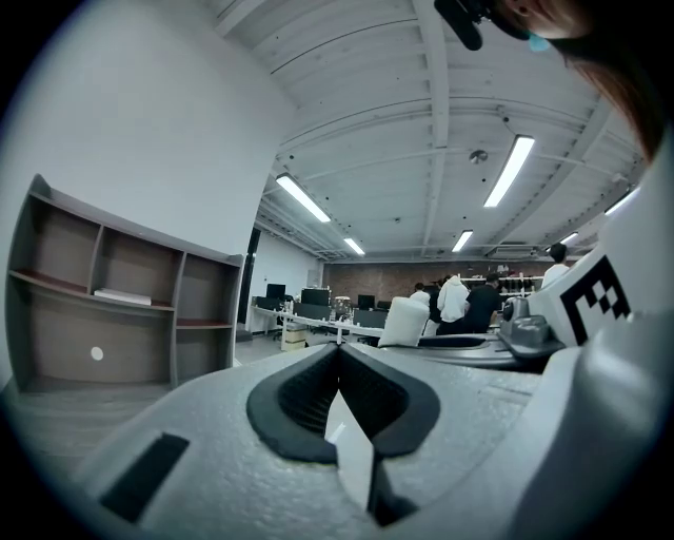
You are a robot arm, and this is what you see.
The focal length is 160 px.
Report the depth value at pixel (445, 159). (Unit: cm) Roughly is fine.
161 cm

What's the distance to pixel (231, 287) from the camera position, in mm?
668 mm

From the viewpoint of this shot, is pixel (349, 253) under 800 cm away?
Yes

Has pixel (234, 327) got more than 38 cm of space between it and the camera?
Yes

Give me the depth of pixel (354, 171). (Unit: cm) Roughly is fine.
210 cm

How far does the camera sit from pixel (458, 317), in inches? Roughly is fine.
91 in

